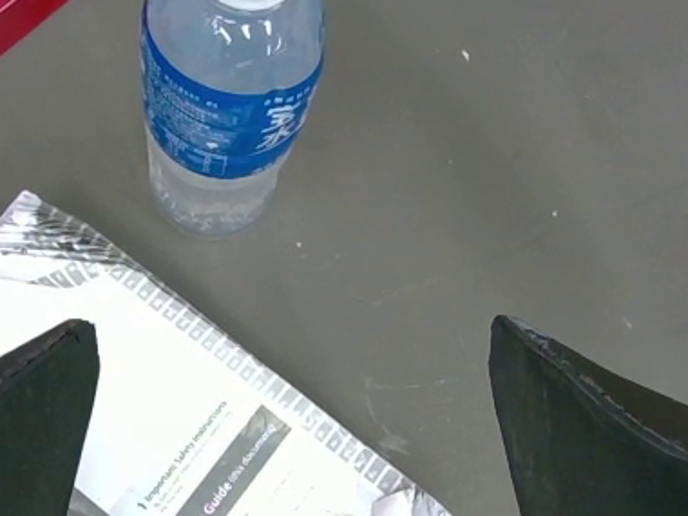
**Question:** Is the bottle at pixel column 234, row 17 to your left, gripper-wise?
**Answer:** yes

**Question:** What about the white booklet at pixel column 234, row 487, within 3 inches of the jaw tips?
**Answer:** no

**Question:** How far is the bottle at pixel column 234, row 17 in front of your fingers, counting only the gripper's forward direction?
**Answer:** 93 millimeters

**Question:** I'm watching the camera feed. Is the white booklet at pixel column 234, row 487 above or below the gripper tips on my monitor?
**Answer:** below

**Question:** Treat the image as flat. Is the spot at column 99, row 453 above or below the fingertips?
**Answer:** below

